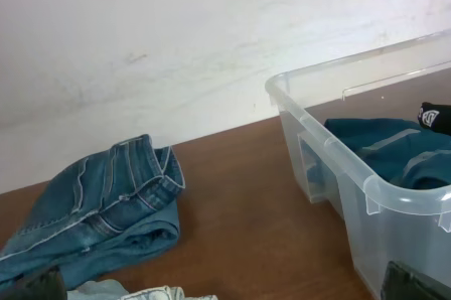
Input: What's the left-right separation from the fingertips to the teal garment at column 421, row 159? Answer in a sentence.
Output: Lining my fingers up with the teal garment at column 421, row 159 takes a sideways move of 165 mm right.
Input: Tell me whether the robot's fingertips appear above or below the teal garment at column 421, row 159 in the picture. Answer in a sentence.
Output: The robot's fingertips appear below the teal garment at column 421, row 159 in the picture.
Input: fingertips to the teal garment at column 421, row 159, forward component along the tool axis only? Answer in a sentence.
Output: In the gripper's forward direction, the gap from the tips to the teal garment at column 421, row 159 measures 179 mm.
